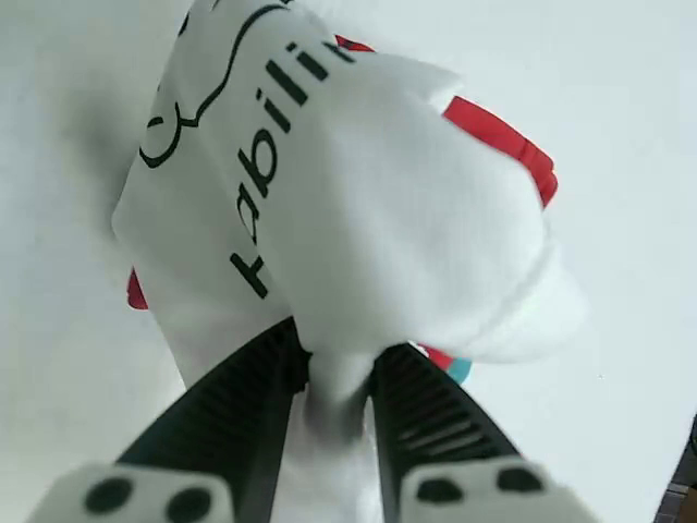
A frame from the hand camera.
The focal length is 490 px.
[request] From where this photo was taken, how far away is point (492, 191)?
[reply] 105 mm from the camera.
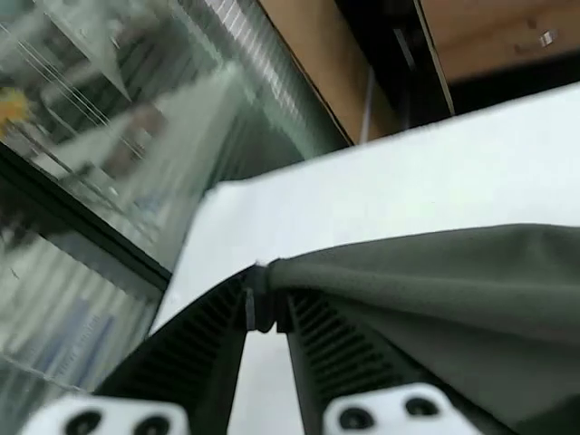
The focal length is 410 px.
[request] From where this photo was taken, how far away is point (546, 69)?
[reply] 1281 mm from the camera.
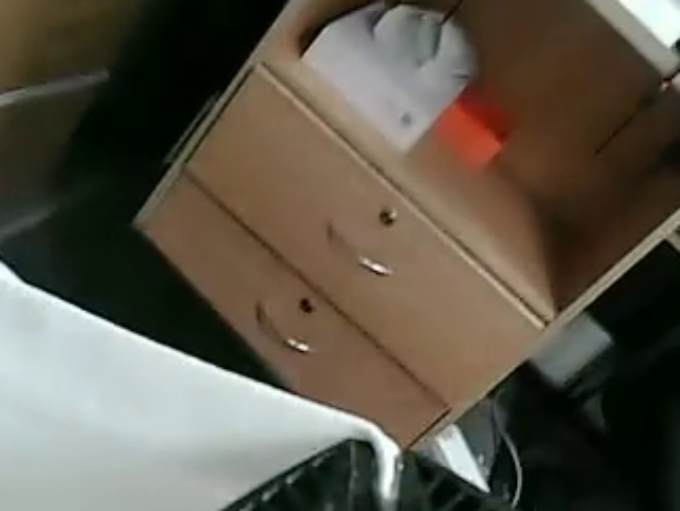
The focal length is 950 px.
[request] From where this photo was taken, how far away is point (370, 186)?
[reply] 1533 mm from the camera.
